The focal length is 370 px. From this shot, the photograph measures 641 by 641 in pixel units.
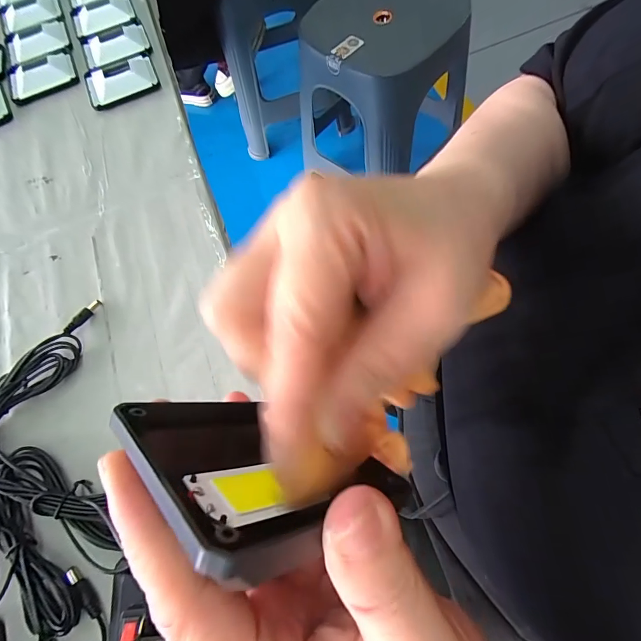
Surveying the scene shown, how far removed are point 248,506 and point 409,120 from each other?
1068 mm

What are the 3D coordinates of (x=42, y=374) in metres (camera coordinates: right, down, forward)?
(-0.228, 0.044, 0.307)

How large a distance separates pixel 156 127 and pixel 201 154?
1.05 m

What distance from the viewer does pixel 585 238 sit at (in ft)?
0.57

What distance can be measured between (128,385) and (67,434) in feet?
0.19

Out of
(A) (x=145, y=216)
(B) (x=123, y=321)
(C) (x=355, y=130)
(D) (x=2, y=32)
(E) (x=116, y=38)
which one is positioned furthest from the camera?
(C) (x=355, y=130)

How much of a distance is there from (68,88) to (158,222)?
0.781 ft

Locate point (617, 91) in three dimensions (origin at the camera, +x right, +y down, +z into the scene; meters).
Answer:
(0.143, -0.111, 0.180)

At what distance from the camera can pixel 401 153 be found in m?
1.07

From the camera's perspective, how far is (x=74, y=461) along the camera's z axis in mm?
284

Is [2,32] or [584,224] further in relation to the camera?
[2,32]

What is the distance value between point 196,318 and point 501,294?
0.817 feet

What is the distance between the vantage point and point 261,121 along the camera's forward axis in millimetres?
1251

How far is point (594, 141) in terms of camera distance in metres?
0.20

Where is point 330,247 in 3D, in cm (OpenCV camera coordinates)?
(0.3, -2.0, 10.2)

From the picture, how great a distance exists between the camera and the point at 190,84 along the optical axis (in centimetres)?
139.4

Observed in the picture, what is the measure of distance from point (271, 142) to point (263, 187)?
15.9cm

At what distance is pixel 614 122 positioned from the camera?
0.18m

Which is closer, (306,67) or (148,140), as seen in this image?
(148,140)

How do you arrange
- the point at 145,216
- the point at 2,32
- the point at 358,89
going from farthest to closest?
the point at 358,89 > the point at 2,32 > the point at 145,216

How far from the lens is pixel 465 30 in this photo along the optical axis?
0.82 metres

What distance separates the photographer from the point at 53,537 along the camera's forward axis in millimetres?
263

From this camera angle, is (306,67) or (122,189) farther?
(306,67)
